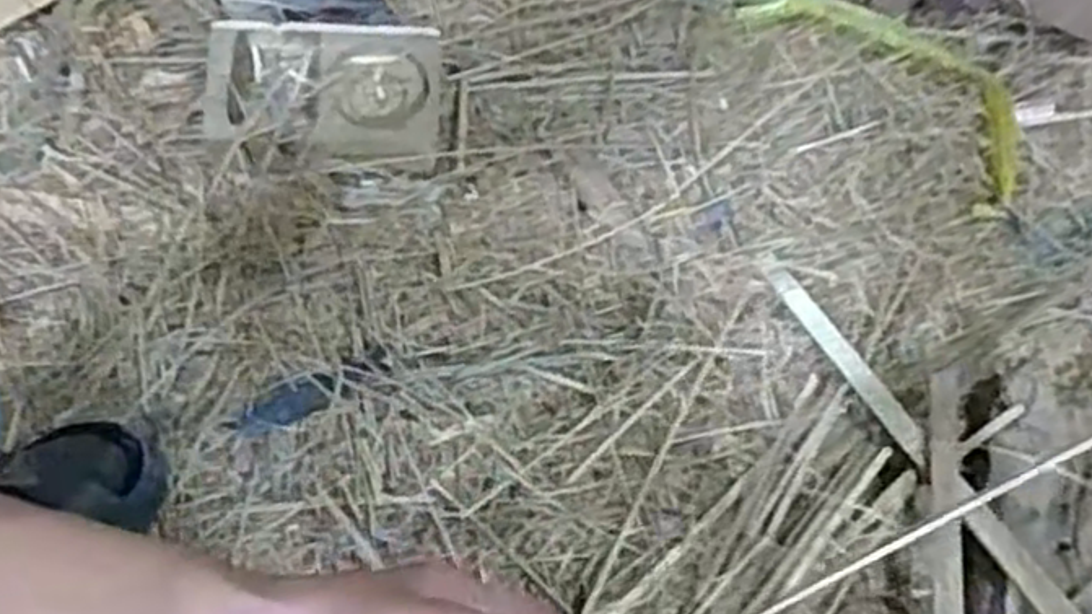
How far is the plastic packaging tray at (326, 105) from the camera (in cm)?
91.5
